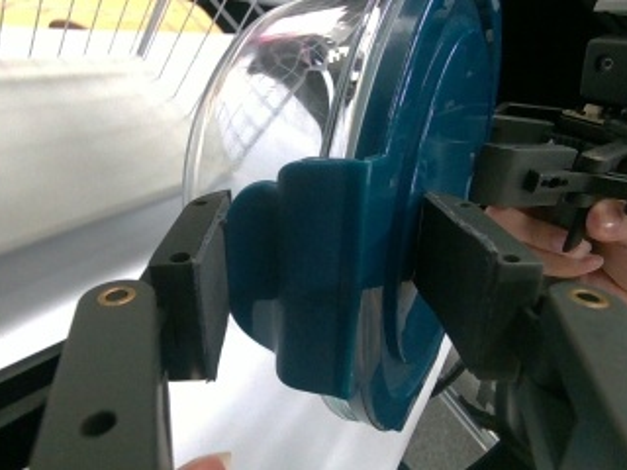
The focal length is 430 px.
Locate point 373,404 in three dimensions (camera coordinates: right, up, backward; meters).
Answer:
(0.017, -0.047, -0.119)

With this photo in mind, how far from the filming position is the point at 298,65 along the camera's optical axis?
12.1 cm

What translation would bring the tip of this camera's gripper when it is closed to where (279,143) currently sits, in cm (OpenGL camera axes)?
(-1.6, 2.8, -0.9)

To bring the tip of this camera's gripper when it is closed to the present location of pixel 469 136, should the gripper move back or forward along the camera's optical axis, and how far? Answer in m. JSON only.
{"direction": "forward", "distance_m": 0.046}

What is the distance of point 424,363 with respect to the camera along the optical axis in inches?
6.03

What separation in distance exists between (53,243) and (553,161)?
11.50 inches

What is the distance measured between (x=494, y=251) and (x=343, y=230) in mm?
30

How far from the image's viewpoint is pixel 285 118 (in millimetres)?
120

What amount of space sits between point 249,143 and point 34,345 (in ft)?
0.658

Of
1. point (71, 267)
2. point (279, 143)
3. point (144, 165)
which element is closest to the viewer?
point (279, 143)

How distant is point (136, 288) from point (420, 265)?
2.85 inches

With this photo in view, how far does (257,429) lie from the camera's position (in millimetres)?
295

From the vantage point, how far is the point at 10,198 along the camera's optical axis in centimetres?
26.5

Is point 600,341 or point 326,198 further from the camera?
point 326,198

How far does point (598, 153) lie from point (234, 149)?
0.149 m

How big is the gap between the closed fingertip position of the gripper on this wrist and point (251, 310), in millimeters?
29

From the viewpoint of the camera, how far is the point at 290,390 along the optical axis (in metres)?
0.331

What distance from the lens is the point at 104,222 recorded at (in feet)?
1.025

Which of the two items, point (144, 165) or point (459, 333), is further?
point (144, 165)

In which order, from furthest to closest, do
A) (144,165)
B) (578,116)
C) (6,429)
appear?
(144,165) > (578,116) > (6,429)

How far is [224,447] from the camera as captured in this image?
0.273m

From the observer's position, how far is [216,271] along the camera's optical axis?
92 mm

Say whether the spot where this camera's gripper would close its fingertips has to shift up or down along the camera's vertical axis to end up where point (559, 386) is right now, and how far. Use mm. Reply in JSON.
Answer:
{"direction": "down", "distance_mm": 22}

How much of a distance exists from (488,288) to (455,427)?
175.9 centimetres

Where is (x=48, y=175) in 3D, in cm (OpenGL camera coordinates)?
(-18.6, 4.2, -29.0)

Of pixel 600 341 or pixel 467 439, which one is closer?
pixel 600 341

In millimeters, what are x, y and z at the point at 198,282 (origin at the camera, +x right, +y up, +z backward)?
(-21, -9, -78)
